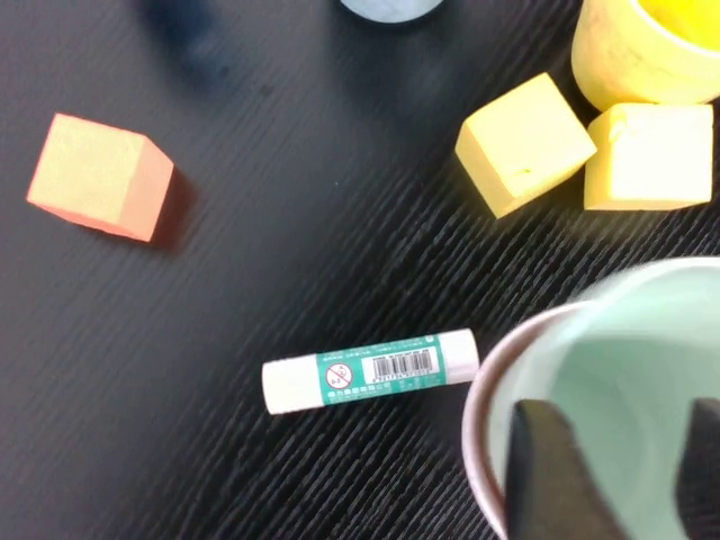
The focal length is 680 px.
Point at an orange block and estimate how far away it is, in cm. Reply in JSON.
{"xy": [100, 176], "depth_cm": 27.0}
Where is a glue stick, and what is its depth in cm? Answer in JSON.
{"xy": [369, 369], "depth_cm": 26.7}
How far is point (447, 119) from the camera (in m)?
0.312
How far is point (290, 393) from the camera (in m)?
0.271
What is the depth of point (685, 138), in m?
0.265
